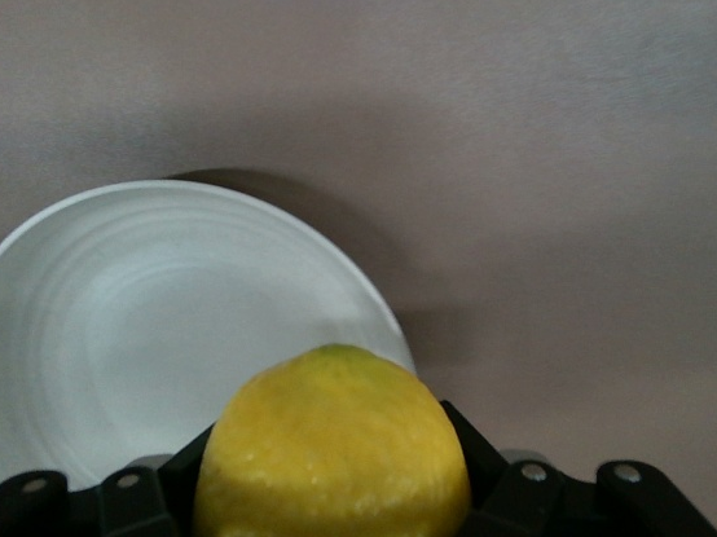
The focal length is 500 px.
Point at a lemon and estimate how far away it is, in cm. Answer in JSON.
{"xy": [333, 443], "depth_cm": 9.7}
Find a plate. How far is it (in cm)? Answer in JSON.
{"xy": [130, 307], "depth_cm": 21.0}
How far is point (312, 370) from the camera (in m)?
0.11
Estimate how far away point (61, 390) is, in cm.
21.8
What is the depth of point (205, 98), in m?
0.20
